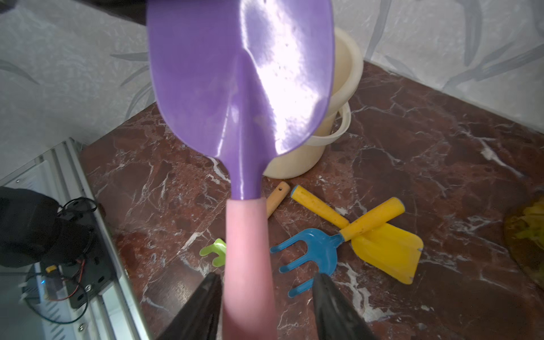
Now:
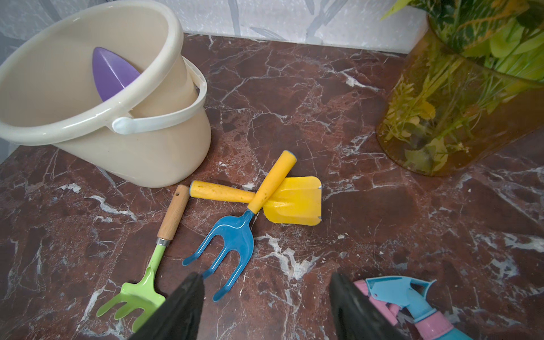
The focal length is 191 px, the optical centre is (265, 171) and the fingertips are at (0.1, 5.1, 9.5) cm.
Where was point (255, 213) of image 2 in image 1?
[345, 240]
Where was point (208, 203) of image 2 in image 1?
[299, 207]
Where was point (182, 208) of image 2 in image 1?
[279, 202]
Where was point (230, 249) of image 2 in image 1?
[311, 259]
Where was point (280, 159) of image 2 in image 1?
[387, 204]
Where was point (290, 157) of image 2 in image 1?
[399, 207]
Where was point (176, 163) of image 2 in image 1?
[290, 165]
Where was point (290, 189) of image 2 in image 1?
[385, 235]
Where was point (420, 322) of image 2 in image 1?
out of view
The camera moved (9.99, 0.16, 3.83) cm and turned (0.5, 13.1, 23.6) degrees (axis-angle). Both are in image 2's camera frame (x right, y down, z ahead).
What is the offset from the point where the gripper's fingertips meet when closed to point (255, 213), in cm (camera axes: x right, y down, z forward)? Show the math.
In image 1: (345, 240)
Lens distortion: small
Without the rotation = (345, 240) rotated by (-0.5, -13.1, -23.6) degrees = (318, 210)
Shift in x = 318 - 255 = 63 px
Pixels from centre = 318 - 265 = 53 px
Depth = (focal length * move right - pixels from centre * move ahead) / shift = (191 * 9.99 - 53 * 3.83) / 63 = (1908.09 - 202.99) / 63 = 1705.1 / 63 = 27.1 cm
Right of the camera ≈ -1.5 cm
Down from the camera ≈ 5.5 cm
Offset = (right, down, depth) - fingertips = (-1.5, 5.5, 27.1) - (0.1, 5.1, 9.5) = (-1.6, 0.4, 17.6) cm
If I closed now, would that point be between the fingertips? no
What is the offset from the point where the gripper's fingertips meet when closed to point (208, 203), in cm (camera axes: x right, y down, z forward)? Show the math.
In image 1: (299, 207)
Lens distortion: small
Without the rotation = (299, 207) rotated by (-0.5, -13.1, -23.6) degrees = (268, 200)
Shift in x = 268 - 208 = 60 px
Pixels from centre = 268 - 265 = 3 px
Depth = (focal length * move right - pixels from centre * move ahead) / shift = (191 * 9.99 - 3 * 3.83) / 60 = (1908.09 - 11.49) / 60 = 1896.6 / 60 = 31.6 cm
Right of the camera ≈ -9.5 cm
Down from the camera ≈ 4.9 cm
Offset = (right, down, depth) - fingertips = (-9.5, 4.9, 31.6) - (0.1, 5.1, 9.5) = (-9.6, -0.2, 22.1) cm
If I closed now, would that point be between the fingertips? no
